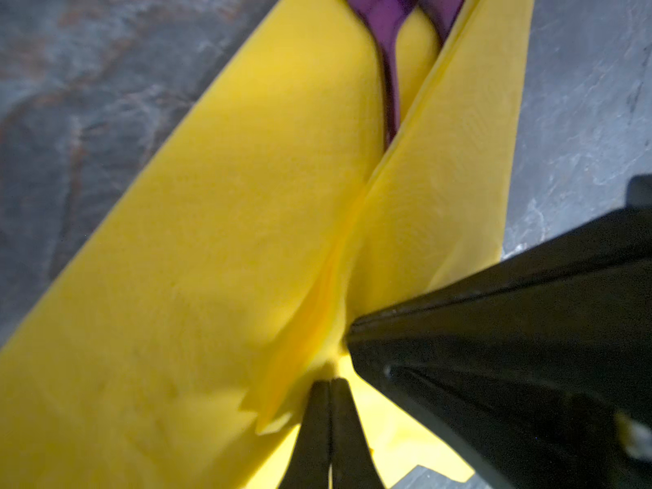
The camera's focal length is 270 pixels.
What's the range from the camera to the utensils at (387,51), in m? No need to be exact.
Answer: 0.07m
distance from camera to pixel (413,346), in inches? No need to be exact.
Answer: 3in
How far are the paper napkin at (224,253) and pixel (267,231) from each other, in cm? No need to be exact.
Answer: 1cm
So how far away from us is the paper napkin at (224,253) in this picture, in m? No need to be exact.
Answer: 0.07m
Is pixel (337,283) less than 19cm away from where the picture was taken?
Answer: Yes
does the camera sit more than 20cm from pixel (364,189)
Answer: No
